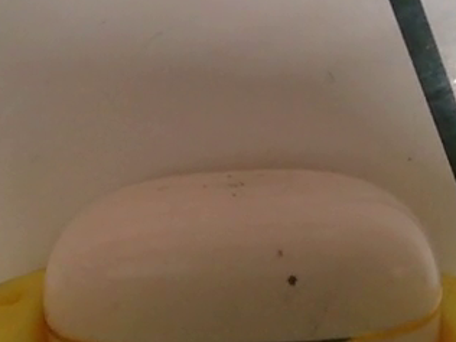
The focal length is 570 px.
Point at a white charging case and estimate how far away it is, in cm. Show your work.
Position in the image: (243, 303)
Edge pixels: (45, 303), (439, 303)
Span in pixels = 439 - 45 = 394 px
Actual span: about 5.0 cm
Depth = focal length * actual span / span in pixels = 570 * 5.0 / 394 = 7.2 cm
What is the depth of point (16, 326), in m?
0.071
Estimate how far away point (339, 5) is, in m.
0.078
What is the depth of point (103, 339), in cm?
6.9
